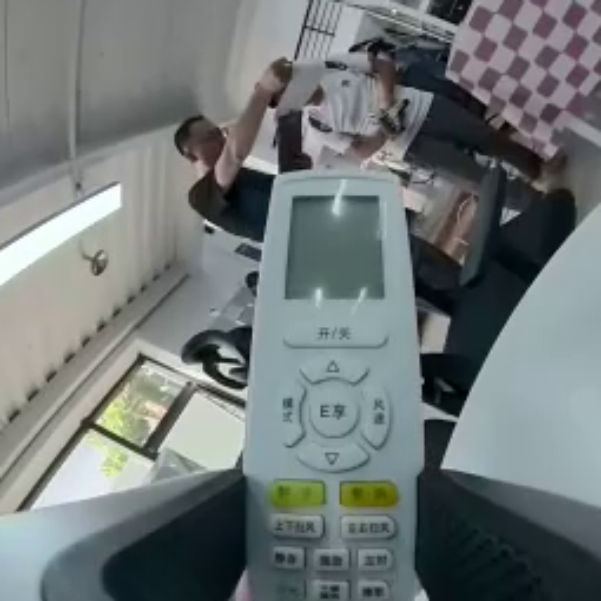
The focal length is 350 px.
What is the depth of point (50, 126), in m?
1.747
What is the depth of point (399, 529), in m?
0.083
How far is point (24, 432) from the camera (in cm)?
223.1
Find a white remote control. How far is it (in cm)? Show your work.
Pixel: (331, 387)
Opposite edges: (249, 403), (421, 406)
Span in pixels = √((421 − 249)² + (406 − 403)²) = 172 px
Real span ≈ 4.8 cm
Distance = focal length × real span / span in pixels = 350 × 4.8 / 172 = 9.8 cm
